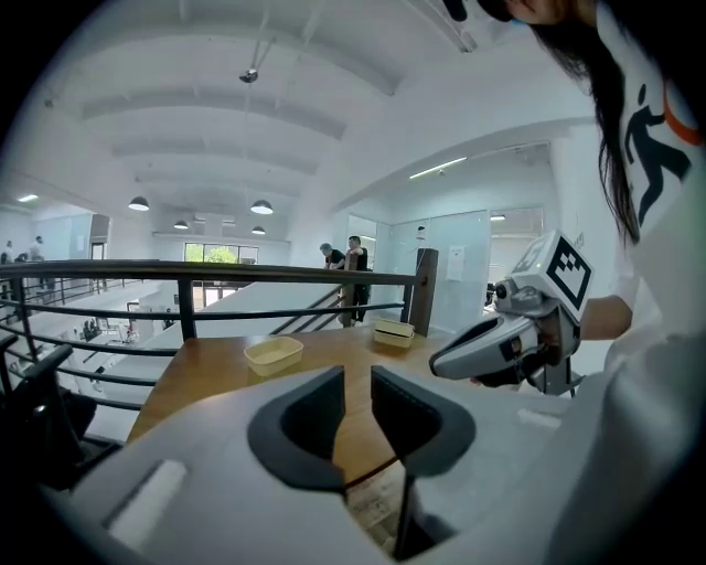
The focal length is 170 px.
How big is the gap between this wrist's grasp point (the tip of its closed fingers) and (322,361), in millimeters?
484

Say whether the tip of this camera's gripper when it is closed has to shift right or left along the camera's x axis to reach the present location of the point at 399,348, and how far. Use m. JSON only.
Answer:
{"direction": "right", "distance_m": 0.182}

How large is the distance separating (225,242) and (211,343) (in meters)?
7.402

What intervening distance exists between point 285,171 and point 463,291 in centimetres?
533.4

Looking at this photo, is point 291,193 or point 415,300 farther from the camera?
point 291,193

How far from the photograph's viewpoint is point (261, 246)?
6.663 metres

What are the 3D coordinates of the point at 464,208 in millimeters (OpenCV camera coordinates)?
(2207, -1488, 2824)

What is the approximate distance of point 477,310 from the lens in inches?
106.08

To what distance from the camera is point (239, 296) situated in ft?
6.350

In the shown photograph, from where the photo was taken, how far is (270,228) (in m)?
6.681

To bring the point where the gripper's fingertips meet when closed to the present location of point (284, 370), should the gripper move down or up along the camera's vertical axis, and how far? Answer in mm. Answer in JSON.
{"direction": "down", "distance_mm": 214}

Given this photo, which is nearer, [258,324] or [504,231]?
[258,324]

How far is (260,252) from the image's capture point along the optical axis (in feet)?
21.909

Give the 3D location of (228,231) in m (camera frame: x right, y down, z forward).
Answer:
(-5.233, -2.113, 5.784)

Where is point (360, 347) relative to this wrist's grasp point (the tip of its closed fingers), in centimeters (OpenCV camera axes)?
(1.3, 21.5, 54.6)

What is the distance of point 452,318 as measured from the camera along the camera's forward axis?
3104 millimetres

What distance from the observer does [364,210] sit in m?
4.111

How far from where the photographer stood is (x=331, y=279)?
0.879 m

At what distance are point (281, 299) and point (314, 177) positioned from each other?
141.83 inches

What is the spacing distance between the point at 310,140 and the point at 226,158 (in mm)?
2316

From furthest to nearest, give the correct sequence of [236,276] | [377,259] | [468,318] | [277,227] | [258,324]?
[277,227] > [377,259] > [468,318] > [258,324] > [236,276]

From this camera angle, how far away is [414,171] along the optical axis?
1.674 meters

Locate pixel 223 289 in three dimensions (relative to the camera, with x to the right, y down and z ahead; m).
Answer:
(-5.851, 0.344, 6.270)

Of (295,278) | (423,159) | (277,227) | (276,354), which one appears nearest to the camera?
(276,354)

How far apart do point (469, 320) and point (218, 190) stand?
799.3 centimetres

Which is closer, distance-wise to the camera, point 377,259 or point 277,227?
point 377,259

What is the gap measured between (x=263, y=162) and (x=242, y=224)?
350.9 cm
